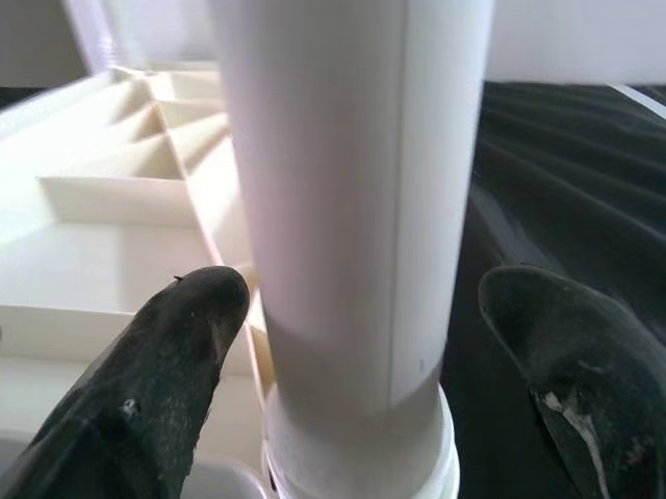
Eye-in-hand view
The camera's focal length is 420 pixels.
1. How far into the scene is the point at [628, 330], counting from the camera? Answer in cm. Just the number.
6.8
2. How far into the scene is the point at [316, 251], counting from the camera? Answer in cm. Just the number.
6.2
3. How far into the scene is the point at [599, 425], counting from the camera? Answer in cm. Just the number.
6.1
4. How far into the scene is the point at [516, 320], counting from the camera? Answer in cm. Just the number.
8.1
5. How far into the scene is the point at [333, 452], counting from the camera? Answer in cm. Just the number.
8.4
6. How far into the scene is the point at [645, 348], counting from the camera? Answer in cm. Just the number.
6.4
